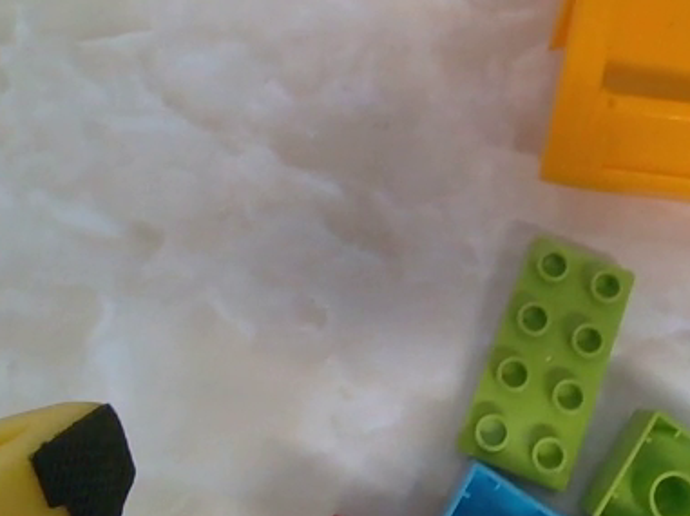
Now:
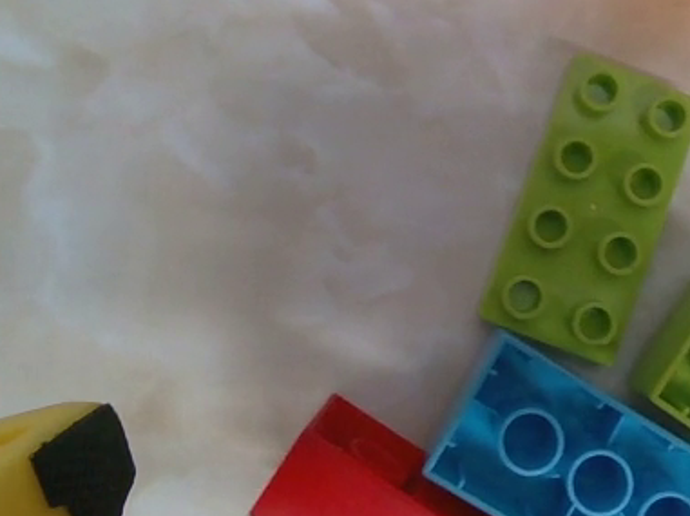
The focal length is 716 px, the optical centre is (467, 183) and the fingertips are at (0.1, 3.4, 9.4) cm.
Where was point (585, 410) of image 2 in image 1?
out of view
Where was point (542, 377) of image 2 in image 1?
[506, 500]
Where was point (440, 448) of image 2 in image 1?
out of view
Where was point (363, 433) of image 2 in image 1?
out of view
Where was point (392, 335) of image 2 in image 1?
[384, 465]
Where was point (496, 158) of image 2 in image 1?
[471, 317]
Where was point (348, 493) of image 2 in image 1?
out of view
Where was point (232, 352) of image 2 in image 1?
[250, 479]
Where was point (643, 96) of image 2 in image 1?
[587, 270]
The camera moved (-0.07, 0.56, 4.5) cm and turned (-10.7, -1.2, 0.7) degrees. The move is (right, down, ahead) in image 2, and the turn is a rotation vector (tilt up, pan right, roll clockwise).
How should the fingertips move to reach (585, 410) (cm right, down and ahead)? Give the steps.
Match in image 1: out of view, so can't triangulate
Estimated depth ~ 14.8 cm
Right of the camera = (x - centre x) * depth / focal length = (585 - 467) * 14.8 / 716 = 2.4 cm
Down from the camera = (y - centre y) * depth / focal length = (410 - 183) * 14.8 / 716 = 4.7 cm
From the fingertips = (right, down, depth) - fingertips = (2.4, 4.7, 14.8) - (0.1, 3.4, 9.4) = (2.3, 1.3, 5.4) cm
Between the fingers? no
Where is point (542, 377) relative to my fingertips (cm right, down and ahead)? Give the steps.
Match in image 1: (506, 500)
Lens distortion: small, but there's too little parallax to triangulate reliably
Estimated depth ~ 14.9 cm
Right of the camera = (x - centre x) * depth / focal length = (542 - 467) * 14.9 / 716 = 1.6 cm
Down from the camera = (y - centre y) * depth / focal length = (377 - 183) * 14.9 / 716 = 4.0 cm
From the fingertips = (right, down, depth) - fingertips = (1.6, 4.0, 14.9) - (0.1, 3.4, 9.4) = (1.5, 0.6, 5.5) cm
Between the fingers? no
